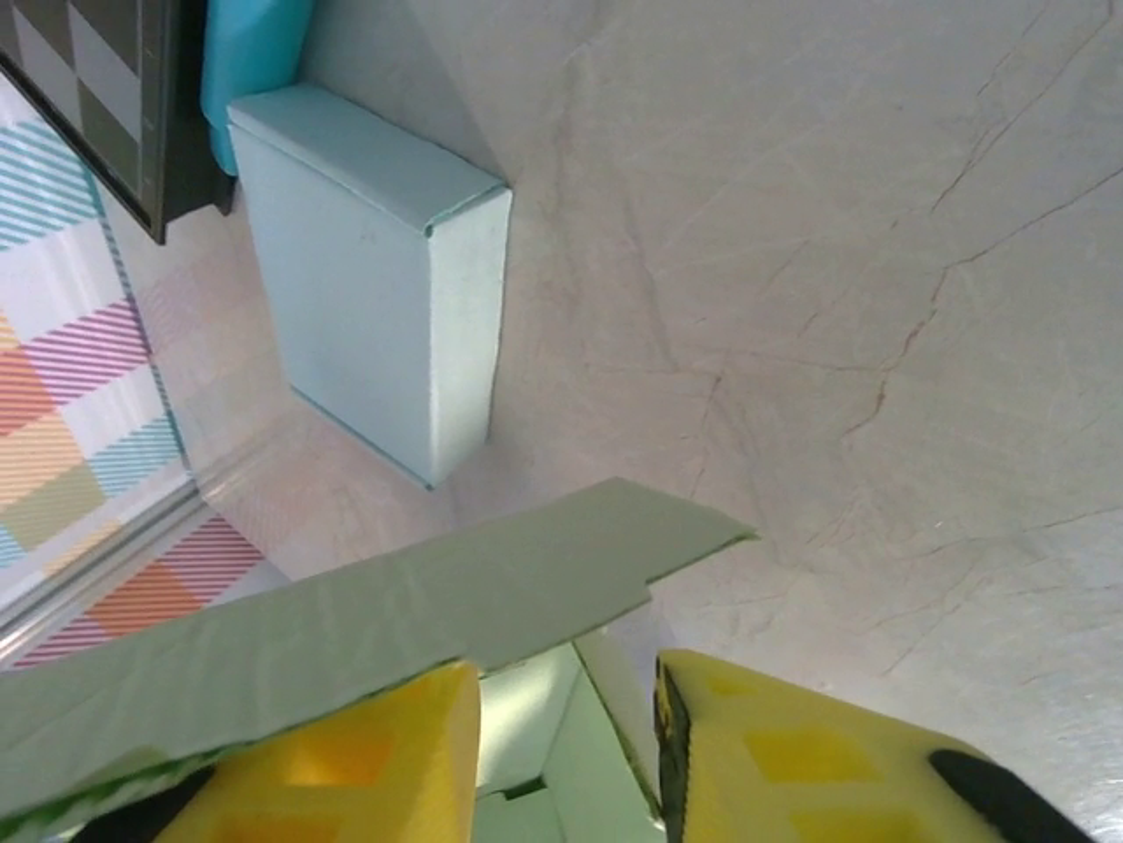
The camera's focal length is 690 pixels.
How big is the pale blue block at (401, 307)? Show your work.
Physical size ≈ 16.4 cm
Edges: (359, 107), (438, 481)
Size in the image = sqrt((438 - 359)^2 + (481 - 107)^2) = 382 px
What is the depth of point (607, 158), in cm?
21.8
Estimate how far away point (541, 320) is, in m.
0.28
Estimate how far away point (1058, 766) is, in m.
0.25
